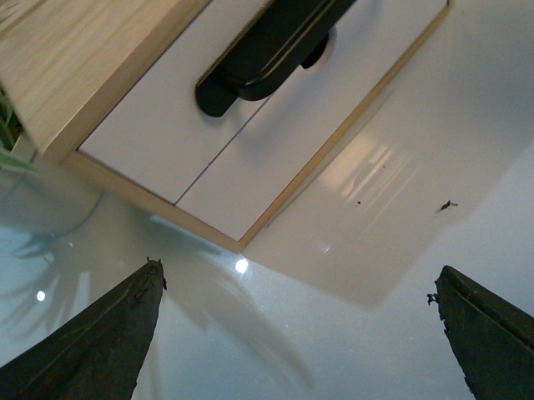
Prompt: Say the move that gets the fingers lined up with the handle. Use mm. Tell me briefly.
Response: 8 millimetres left and 50 millimetres up.

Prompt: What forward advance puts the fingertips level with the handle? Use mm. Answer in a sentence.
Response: That'd be 139 millimetres.

